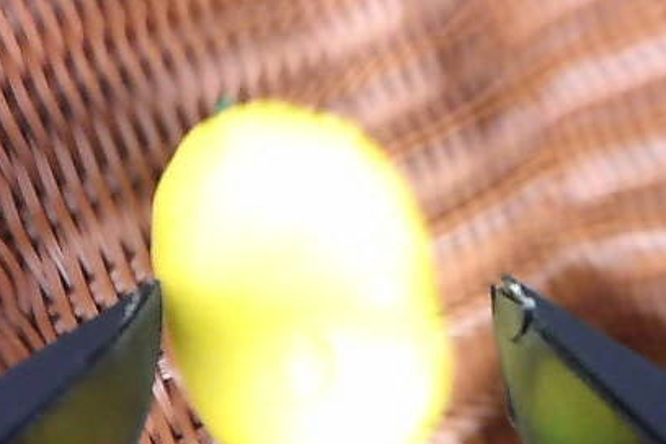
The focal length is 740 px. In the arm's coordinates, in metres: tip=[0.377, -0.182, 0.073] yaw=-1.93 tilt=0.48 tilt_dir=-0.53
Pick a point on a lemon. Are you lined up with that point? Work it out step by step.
Lemon: pixel (299, 291)
Spot straight below the gripper: (330, 304)
Error right in the image ≈ -0.005 m
Error up in the image ≈ 0.002 m
Image right, in the arm's axes = (cos(yaw), sin(yaw)) = (cos(-1.93), sin(-1.93)) = (-0.352, -0.936)
Image up, in the arm's axes = (-sin(yaw), cos(yaw)) = (0.936, -0.352)
Move = error right × image right + error up × image up = -0.005 × (-0.352, -0.936) + 0.002 × (0.936, -0.352) = (0.004, 0.004) m
Target = tip + move = (0.377, -0.182) + (0.004, 0.004) = (0.381, -0.178) m
Length of the move = √(0.004² + 0.004²) = 0.006 m
Lined up (within 0.02 m)? 0.006 < 0.02, so yes
